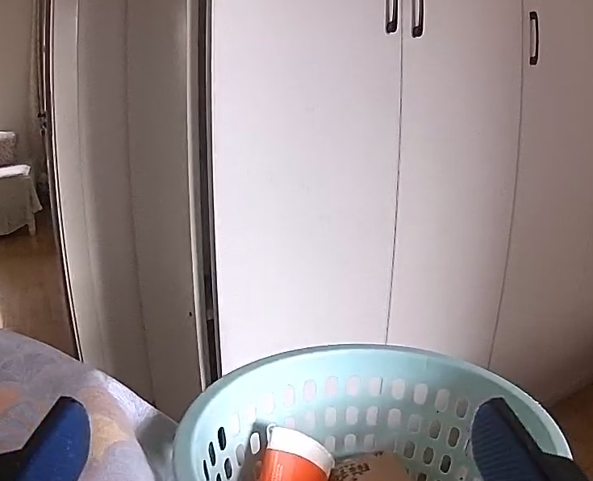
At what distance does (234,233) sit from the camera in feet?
2.369

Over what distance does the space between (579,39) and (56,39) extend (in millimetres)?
1309

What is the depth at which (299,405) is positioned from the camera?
1.389 feet

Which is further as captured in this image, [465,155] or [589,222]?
[589,222]

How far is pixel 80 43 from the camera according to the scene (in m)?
1.066

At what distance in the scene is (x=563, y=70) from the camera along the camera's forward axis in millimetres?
1054

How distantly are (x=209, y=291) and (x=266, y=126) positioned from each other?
10.43 inches

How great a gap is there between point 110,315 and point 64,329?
39.49 inches

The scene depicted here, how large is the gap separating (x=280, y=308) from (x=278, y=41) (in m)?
0.418

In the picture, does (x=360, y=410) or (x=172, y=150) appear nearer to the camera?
(x=360, y=410)

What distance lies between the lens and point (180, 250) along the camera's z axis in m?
0.825

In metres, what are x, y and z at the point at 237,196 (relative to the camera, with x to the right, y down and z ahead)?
(-0.084, -0.063, 0.711)

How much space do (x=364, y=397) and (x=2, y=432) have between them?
307mm

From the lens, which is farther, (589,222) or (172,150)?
(589,222)

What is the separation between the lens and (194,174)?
0.714 meters

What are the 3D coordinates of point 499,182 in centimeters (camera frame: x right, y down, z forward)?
(44.1, -13.1, 102.0)

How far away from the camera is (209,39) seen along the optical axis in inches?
25.06

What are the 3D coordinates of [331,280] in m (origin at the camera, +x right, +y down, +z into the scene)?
(0.059, 0.069, 0.850)

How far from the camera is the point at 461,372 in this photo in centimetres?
39.9

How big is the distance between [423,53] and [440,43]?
0.159 ft

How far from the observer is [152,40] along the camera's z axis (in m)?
0.908

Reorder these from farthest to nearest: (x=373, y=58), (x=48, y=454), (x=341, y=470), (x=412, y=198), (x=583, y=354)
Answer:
1. (x=583, y=354)
2. (x=412, y=198)
3. (x=373, y=58)
4. (x=341, y=470)
5. (x=48, y=454)

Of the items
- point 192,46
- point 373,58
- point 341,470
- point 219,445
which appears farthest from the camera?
point 373,58
